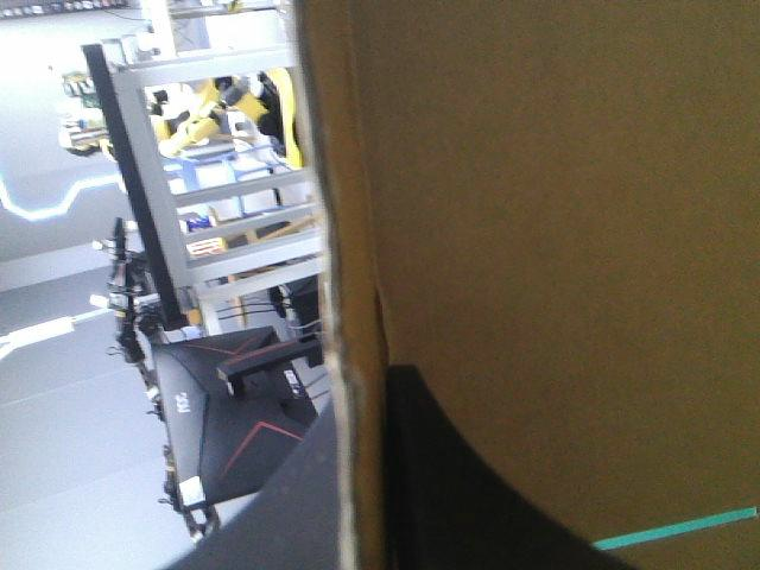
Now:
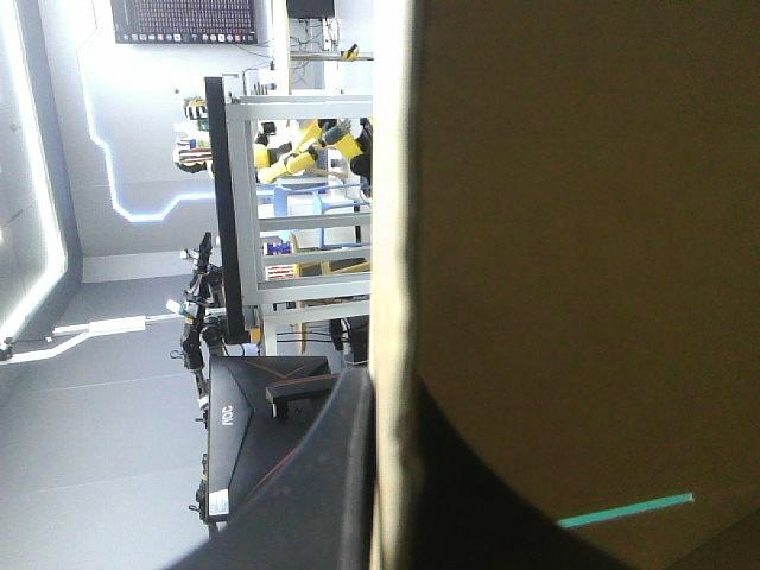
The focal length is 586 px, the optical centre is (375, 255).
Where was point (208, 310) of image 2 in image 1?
[138, 299]
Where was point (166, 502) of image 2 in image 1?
[133, 499]
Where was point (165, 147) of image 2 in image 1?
[51, 133]
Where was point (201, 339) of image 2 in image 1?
[136, 330]
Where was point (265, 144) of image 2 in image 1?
[160, 114]
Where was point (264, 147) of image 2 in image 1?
[160, 118]
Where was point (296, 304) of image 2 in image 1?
[228, 279]
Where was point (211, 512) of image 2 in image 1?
[186, 502]
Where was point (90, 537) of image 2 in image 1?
[61, 550]
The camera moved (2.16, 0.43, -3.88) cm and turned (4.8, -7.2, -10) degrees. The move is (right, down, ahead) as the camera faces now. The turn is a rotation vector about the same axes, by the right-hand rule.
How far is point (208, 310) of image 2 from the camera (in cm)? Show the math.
Same point in image 1: (138, 299)
Lens distortion: small
With the camera's turn undone = (138, 299) rotated by (-4.8, 7.2, 10) degrees = (210, 311)
Disparity in x = 210 − 208 = 2 px, too small to triangulate
Depth by eye ≈ 225.9 cm
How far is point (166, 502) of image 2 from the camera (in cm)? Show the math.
Same point in image 1: (133, 499)
Lens distortion: small
With the camera's turn undone = (133, 499) rotated by (-4.8, 7.2, 10) degrees = (167, 506)
Disparity in y = 506 − 502 = 4 px, too small to triangulate
Depth by eye ≈ 326.7 cm
